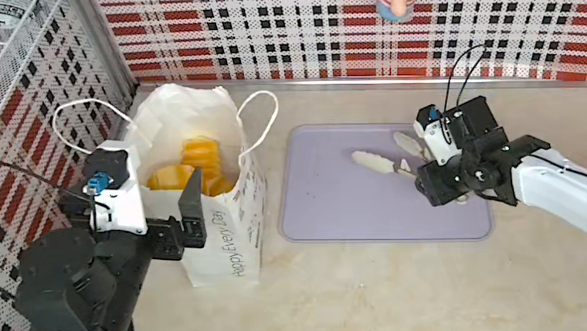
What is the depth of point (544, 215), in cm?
65.5
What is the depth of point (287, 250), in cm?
98.9
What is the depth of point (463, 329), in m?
0.895
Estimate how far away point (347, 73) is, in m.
1.282
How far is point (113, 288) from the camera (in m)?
0.500
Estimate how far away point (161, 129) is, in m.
0.885
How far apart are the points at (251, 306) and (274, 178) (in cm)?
25.5
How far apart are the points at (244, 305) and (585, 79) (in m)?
0.865
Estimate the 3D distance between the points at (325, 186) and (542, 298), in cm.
42.6
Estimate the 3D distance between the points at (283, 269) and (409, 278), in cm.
21.6
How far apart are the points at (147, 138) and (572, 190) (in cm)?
61.1
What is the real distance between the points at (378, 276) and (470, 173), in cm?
27.3
